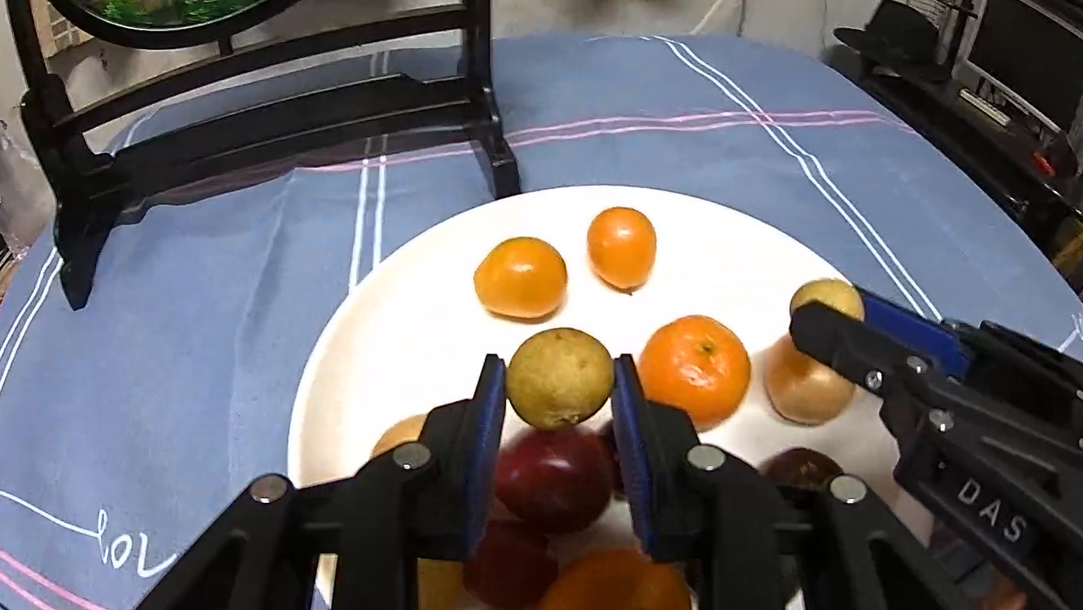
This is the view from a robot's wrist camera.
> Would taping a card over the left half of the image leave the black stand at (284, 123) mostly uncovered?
no
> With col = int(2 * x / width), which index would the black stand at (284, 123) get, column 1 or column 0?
column 0
